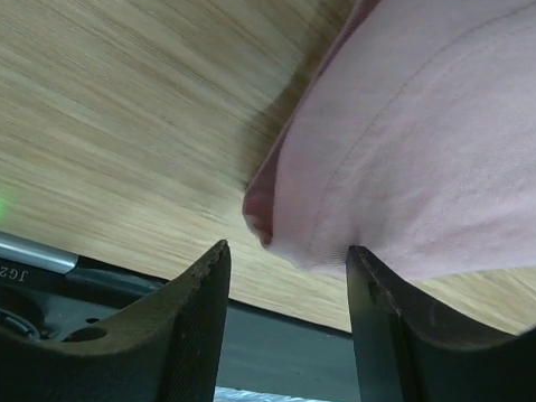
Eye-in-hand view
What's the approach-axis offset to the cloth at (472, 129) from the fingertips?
About 0.7cm
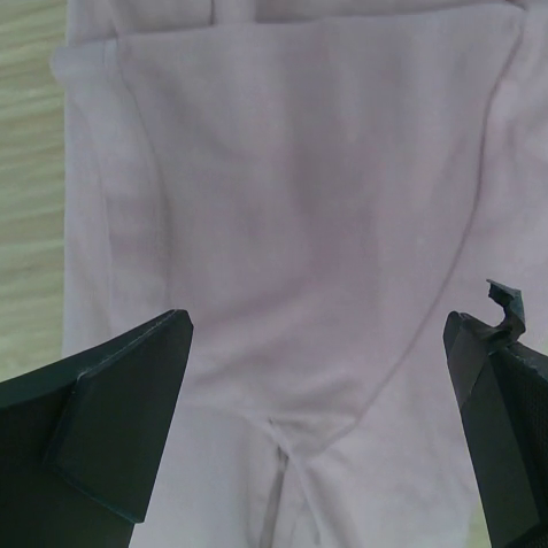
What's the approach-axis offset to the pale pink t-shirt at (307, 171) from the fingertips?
About 8.6cm
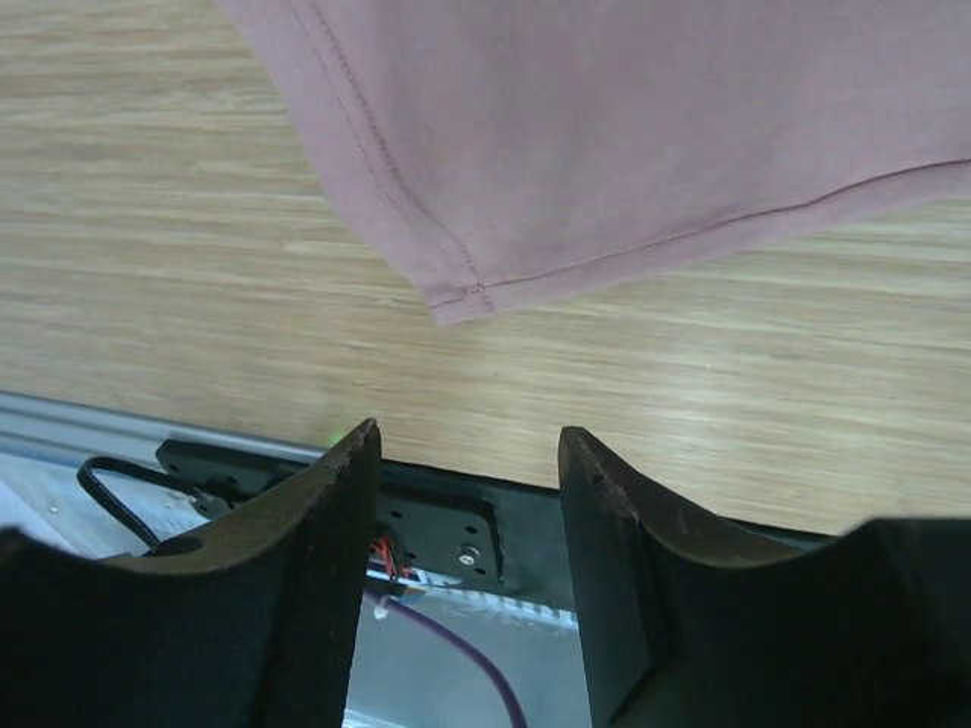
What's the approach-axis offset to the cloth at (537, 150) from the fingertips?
About 6.6cm
